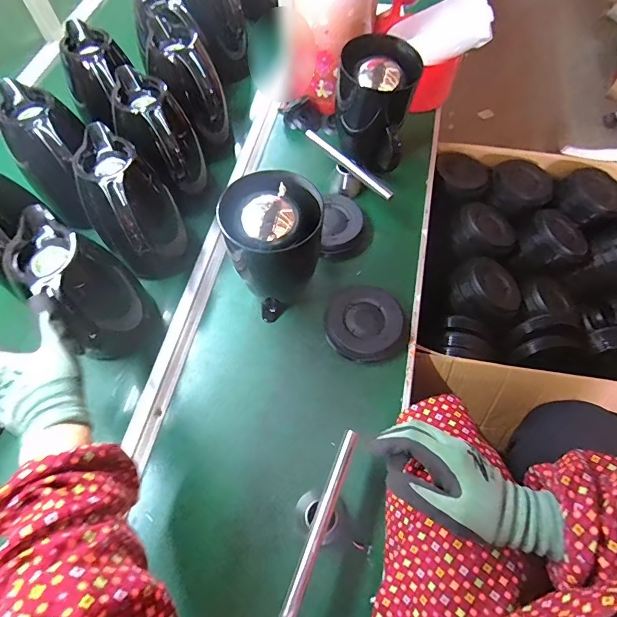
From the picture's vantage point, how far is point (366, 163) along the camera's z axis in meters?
0.76

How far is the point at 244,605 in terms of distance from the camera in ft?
1.51

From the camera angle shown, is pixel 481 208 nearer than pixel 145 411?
No

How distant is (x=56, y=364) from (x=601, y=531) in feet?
1.64

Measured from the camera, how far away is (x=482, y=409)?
652 mm

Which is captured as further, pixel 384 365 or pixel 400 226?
pixel 400 226

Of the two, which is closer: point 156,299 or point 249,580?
point 249,580

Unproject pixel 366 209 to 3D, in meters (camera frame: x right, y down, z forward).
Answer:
(0.105, -0.179, 0.718)

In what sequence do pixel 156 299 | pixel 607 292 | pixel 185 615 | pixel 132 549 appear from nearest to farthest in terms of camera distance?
pixel 132 549, pixel 185 615, pixel 156 299, pixel 607 292

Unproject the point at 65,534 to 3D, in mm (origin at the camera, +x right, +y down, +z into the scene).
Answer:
(-176, 164, 288)

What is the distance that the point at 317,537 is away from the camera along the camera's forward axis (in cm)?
43.9

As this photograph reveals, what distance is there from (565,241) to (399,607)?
2.280 feet

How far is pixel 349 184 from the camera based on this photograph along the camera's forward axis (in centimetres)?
71.5

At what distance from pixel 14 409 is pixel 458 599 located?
1.483 ft

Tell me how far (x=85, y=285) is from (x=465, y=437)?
484 millimetres

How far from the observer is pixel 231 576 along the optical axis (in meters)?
0.47

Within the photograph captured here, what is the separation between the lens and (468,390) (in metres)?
0.64

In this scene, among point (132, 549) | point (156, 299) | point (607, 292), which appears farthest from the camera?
point (607, 292)

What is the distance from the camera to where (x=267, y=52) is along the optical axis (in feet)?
3.54

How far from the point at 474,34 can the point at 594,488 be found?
0.82 meters

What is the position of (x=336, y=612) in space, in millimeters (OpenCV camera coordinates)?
(32, 349, 456)

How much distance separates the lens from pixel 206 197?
74.8cm

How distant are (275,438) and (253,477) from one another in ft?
0.18
